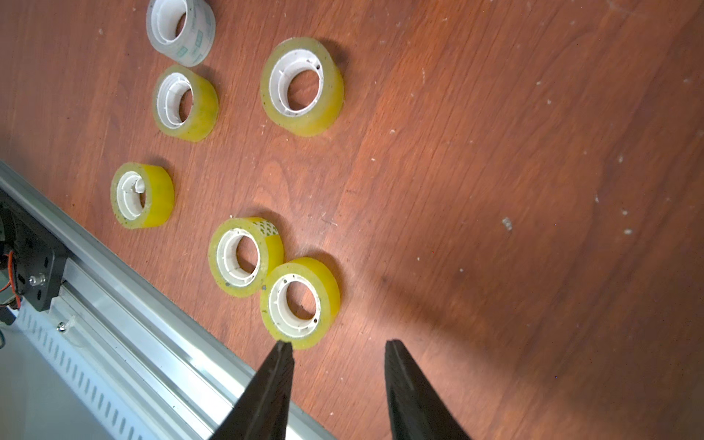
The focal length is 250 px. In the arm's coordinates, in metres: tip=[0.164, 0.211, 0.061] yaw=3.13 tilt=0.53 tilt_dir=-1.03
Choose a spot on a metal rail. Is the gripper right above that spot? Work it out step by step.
Metal rail: at (125, 304)
Spot straight below the gripper: (371, 307)
Offset right in the image ~ -0.225 m
Offset up in the image ~ -0.026 m
Image right, in the arm's axes = (cos(yaw), sin(yaw)) = (cos(3.13), sin(3.13)) = (-1.000, 0.012)
Image up, in the arm's axes = (-sin(yaw), cos(yaw)) = (-0.012, -1.000)
Move = offset right * image right + offset up * image up = -0.225 * (-1.000, 0.012) + (-0.026) * (-0.012, -1.000) = (0.225, 0.023) m
Goal = tip + move = (0.164, 0.211) + (0.225, 0.023) = (0.389, 0.234) m
Distance to move = sqrt(0.225**2 + 0.023**2) = 0.226 m
Lined up (within 0.02 m)? 0.226 >= 0.02, so no
